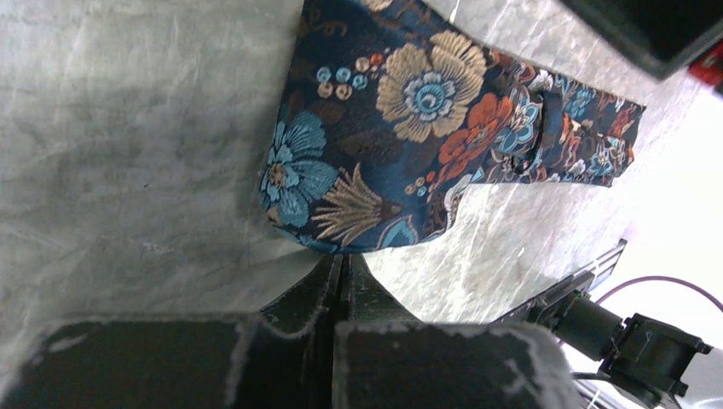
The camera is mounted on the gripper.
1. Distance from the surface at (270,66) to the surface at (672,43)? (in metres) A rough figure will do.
roughly 0.10 m
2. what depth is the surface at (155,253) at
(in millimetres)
It's roughly 103 mm from the lens.
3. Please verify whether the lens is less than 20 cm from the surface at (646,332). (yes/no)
No.
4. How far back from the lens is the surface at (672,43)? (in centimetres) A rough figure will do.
I'd estimate 8 cm.
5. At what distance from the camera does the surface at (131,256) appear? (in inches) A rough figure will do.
Depth: 4 in.
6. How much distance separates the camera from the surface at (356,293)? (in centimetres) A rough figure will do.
I'd say 9 cm.
